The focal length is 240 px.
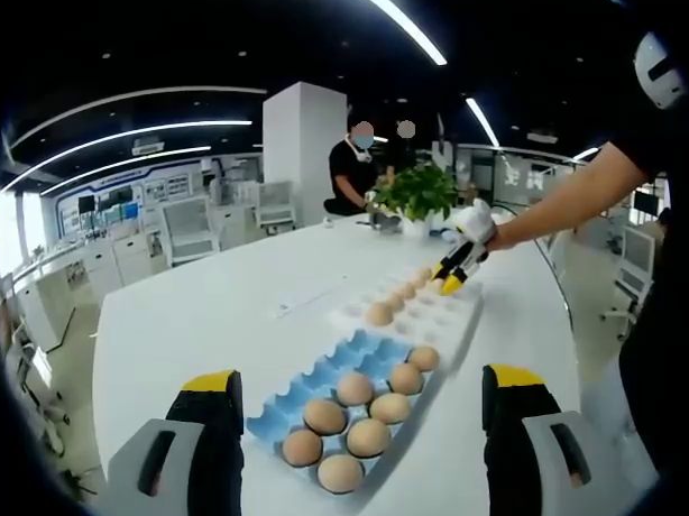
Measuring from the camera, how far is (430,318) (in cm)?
38.7

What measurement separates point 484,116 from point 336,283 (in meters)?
5.188

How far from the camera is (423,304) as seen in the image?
1.410 ft

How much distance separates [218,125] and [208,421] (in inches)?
228.52

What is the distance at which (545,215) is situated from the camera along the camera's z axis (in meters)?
0.308

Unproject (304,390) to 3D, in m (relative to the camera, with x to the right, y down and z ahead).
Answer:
(-0.051, 0.162, 0.258)

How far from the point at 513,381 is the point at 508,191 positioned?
626.9 centimetres

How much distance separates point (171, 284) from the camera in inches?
24.21

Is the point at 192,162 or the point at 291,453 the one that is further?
the point at 192,162

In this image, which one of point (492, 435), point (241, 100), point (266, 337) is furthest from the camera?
point (241, 100)

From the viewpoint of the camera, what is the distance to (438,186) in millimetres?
871

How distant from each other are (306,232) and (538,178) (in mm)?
5862

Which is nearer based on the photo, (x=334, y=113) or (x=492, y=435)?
(x=492, y=435)

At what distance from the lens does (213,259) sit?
819 millimetres

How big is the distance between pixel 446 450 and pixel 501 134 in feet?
20.566

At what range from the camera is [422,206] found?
86.5 centimetres

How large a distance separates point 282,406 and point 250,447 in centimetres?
6.9

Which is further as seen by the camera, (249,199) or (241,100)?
(241,100)

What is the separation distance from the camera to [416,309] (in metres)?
0.415

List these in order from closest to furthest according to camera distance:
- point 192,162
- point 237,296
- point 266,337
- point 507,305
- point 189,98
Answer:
point 266,337, point 507,305, point 237,296, point 189,98, point 192,162

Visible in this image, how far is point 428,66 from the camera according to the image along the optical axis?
100.66 inches

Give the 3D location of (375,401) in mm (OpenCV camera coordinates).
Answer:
(32, 158, 228)

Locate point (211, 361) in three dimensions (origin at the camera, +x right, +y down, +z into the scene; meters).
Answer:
(-0.227, 0.173, 0.330)
